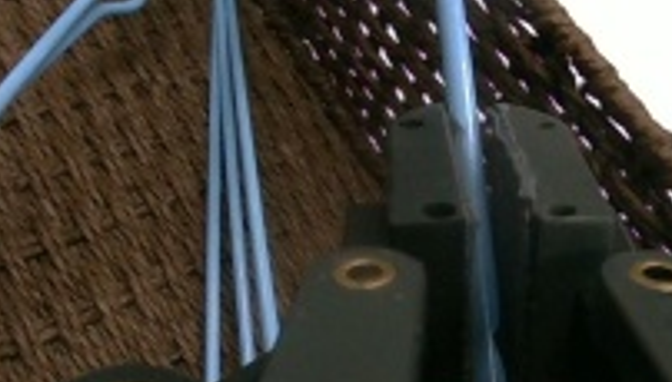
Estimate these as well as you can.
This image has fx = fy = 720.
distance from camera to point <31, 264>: 23.7 centimeters
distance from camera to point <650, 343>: 6.6 centimeters
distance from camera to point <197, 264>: 25.1 centimeters
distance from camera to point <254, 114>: 29.2 centimeters
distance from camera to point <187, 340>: 23.5 centimeters
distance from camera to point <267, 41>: 31.5 centimeters
